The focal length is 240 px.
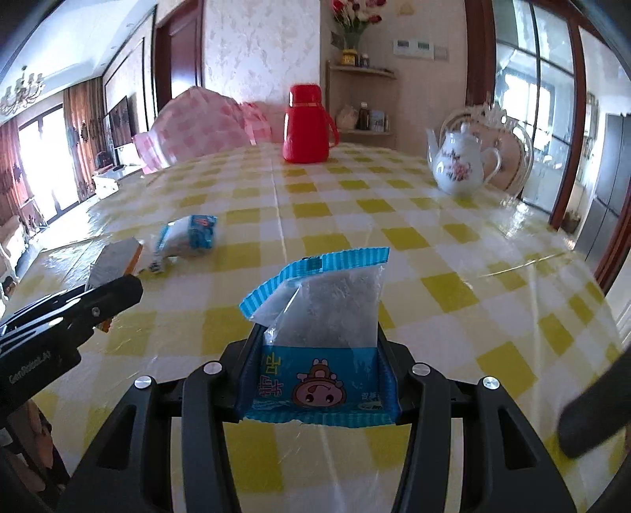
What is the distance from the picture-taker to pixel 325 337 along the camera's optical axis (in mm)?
92

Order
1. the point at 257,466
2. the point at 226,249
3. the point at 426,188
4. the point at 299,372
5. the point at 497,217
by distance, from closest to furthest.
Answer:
the point at 299,372 → the point at 257,466 → the point at 226,249 → the point at 497,217 → the point at 426,188

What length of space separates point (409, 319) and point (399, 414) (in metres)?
0.160

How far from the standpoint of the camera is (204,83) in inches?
51.91

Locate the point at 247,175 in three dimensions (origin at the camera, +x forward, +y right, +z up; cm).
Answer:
(56.0, -17.4, 21.3)

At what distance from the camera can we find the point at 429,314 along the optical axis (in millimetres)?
213

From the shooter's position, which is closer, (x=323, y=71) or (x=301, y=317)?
(x=301, y=317)

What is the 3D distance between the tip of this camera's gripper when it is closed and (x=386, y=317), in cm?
10.5

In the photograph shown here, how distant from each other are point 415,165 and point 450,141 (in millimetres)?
254

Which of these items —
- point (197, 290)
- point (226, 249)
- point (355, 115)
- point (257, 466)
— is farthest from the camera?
point (355, 115)

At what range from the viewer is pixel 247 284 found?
9.69 inches

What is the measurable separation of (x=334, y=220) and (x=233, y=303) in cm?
20.4

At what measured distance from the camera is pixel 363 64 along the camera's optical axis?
3.113 feet

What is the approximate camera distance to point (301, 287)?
10.3 centimetres

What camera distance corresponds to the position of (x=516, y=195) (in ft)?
2.890

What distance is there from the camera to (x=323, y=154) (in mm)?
647

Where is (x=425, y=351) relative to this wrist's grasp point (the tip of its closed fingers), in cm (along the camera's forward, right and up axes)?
(5.2, 9.0, -3.9)

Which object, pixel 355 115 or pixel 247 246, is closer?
pixel 247 246

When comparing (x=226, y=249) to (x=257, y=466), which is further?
(x=226, y=249)

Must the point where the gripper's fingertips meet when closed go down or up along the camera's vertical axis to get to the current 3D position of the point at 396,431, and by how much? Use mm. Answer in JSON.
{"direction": "down", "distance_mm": 78}

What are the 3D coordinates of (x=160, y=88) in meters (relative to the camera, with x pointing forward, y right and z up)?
(1.603, -1.597, 1.768)

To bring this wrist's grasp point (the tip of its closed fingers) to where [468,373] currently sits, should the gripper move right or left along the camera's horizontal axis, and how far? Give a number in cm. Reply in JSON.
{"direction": "right", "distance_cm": 12.4}

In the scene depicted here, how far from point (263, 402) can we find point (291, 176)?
0.522 meters

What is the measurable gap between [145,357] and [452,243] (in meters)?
0.399

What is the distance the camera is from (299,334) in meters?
0.093

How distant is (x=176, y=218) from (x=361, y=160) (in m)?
0.543

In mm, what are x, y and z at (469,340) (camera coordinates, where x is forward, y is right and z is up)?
(185, 141, -73)
